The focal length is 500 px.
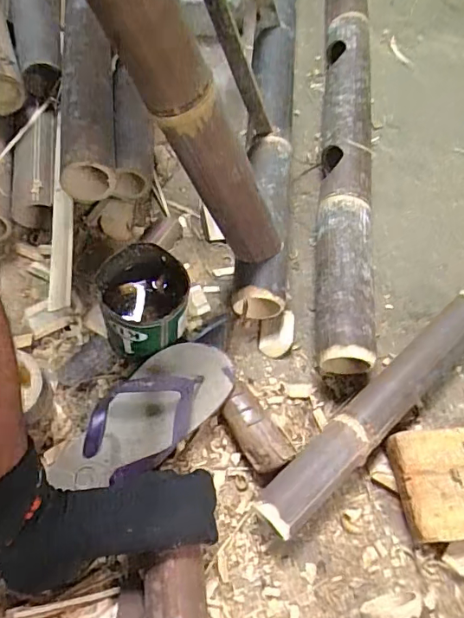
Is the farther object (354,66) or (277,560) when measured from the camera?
(354,66)

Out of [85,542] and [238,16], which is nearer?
[85,542]

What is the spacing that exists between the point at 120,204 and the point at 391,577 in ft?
1.886

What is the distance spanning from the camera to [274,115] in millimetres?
788

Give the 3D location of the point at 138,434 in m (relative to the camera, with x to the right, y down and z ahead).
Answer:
(-0.107, 0.144, 0.571)

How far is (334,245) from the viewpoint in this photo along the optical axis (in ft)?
2.080

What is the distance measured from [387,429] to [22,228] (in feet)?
1.768

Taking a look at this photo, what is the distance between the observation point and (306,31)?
93.2 centimetres

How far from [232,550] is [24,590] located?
0.216 m

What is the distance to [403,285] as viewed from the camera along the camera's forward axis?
686 mm

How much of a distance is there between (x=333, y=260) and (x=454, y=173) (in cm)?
29.3

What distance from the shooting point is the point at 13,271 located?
674 millimetres

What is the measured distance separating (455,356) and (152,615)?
0.428 metres

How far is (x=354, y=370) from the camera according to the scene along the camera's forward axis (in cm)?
60.0

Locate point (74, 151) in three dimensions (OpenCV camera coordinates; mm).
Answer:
(-187, -185, 588)

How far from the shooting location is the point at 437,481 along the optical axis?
0.534 m

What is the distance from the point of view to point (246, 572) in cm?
53.1

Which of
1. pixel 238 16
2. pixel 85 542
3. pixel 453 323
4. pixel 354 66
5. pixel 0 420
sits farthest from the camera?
pixel 238 16

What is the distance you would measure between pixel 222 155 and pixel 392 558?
459 millimetres

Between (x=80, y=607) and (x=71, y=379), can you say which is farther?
(x=71, y=379)

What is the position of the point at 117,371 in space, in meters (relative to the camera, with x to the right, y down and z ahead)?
(-0.142, 0.078, 0.616)

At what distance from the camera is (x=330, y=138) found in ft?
2.408

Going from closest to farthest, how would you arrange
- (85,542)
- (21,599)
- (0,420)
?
(0,420) < (85,542) < (21,599)
